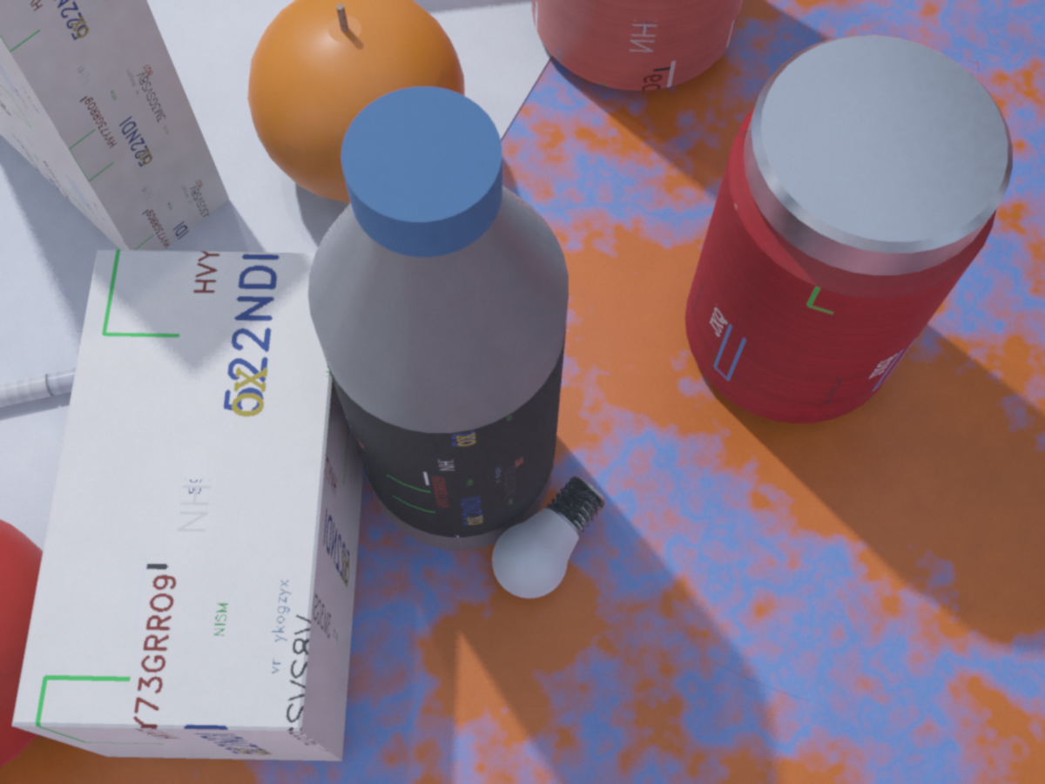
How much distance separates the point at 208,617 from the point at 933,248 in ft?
0.642

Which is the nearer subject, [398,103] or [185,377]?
[398,103]

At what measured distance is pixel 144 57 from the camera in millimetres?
336

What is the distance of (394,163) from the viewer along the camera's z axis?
0.721 feet

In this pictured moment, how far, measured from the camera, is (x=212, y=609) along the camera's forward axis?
28.7 centimetres

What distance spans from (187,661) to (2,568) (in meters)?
0.062

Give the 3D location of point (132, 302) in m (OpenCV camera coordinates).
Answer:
(-0.105, -0.024, 0.319)

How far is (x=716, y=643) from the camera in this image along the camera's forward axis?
357 mm

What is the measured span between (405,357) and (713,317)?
134 mm

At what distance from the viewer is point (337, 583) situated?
0.327 metres

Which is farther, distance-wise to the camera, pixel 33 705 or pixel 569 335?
pixel 569 335

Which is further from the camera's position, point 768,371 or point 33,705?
point 768,371

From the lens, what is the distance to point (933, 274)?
29.8 cm

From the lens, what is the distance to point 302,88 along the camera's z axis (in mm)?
361

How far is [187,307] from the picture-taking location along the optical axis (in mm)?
319

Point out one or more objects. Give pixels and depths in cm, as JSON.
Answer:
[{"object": "box", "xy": [198, 521], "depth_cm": 29.6}, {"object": "jar", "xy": [843, 224], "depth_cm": 28.3}]

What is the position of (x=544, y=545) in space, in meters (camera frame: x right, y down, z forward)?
(0.007, 0.045, 0.346)

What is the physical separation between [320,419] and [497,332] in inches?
3.02
